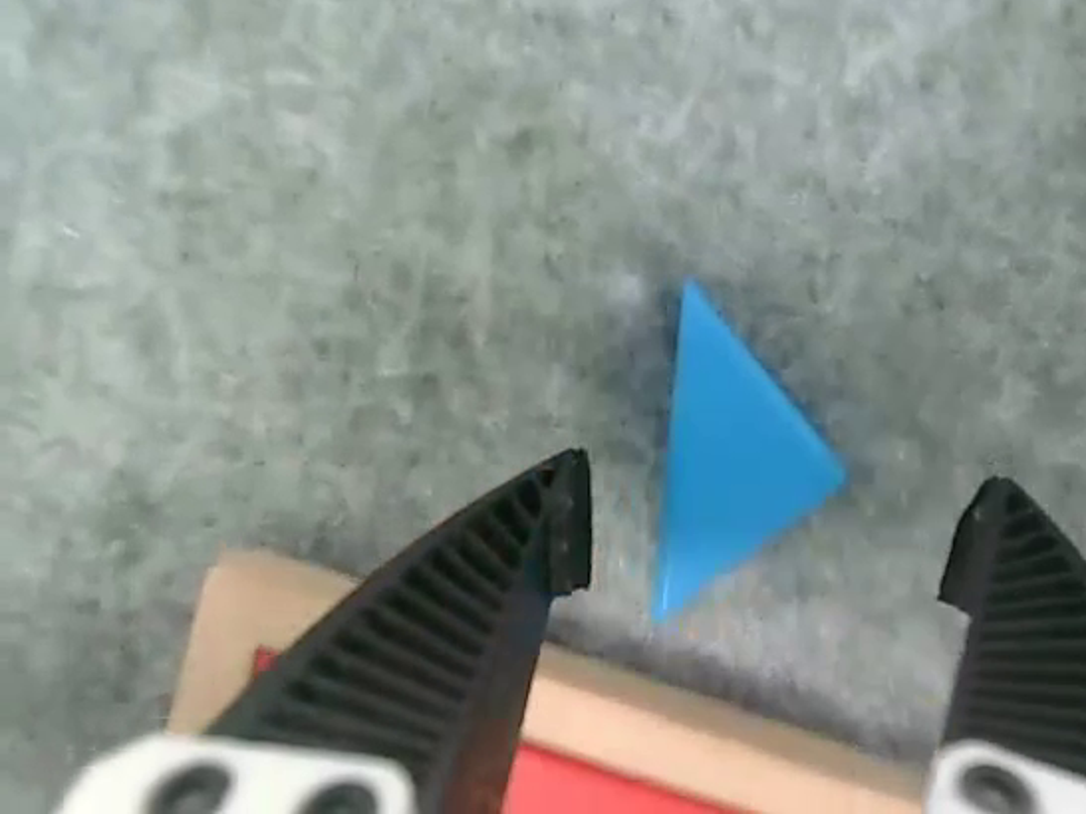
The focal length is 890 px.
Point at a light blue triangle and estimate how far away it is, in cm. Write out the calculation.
Position in the image: (737, 447)
Edge pixels: (666, 449), (844, 465)
Size in the image = √((844 - 666)² + (465 - 449)²) = 179 px
True size ≈ 2.5 cm
Depth = focal length × true size / size in the image = 890 × 2.5 / 179 = 12.4 cm
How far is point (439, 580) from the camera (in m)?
0.10
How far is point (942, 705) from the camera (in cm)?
13.5
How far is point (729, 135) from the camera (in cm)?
12.4
